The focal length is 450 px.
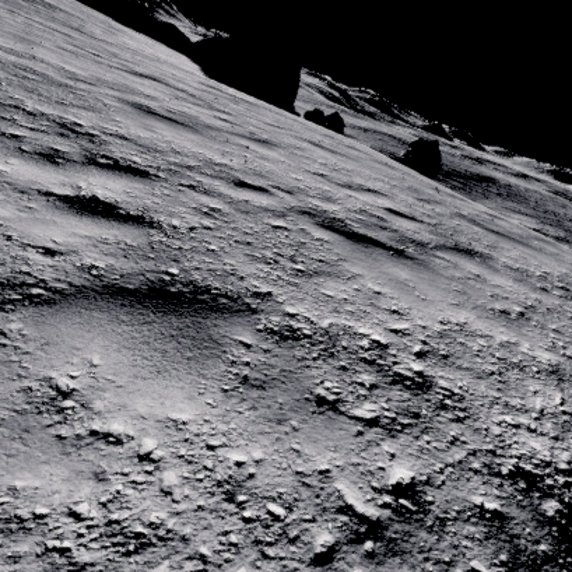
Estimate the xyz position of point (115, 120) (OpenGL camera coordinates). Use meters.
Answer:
(-2.02, 2.01, -5.63)

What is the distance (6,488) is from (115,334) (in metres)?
0.79

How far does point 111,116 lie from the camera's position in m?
5.76

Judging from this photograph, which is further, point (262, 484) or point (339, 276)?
point (339, 276)

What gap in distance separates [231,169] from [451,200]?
18.1 ft

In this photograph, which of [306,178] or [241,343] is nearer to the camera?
[241,343]

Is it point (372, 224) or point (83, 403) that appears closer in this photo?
point (83, 403)

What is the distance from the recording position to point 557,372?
304cm

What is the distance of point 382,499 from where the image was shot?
5.44 ft

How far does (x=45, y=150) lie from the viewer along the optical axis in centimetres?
393

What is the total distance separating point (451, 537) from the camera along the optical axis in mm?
1586

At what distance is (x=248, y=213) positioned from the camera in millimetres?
4092

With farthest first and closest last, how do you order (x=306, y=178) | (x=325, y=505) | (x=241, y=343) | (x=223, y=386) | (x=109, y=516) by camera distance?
(x=306, y=178), (x=241, y=343), (x=223, y=386), (x=325, y=505), (x=109, y=516)

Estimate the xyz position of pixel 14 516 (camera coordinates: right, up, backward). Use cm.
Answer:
(-70, -60, -131)

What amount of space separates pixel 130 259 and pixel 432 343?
1940 millimetres

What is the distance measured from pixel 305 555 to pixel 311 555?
0.02 meters

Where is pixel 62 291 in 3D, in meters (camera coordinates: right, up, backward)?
(-1.03, -0.02, -2.26)

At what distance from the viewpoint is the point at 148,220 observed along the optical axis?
3.29 meters

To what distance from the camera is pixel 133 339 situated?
2092mm

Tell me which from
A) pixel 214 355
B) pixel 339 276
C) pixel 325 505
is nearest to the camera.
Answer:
pixel 325 505

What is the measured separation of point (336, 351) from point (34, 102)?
468 cm

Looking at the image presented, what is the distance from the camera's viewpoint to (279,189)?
5191mm

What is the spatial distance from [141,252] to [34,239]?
538 millimetres
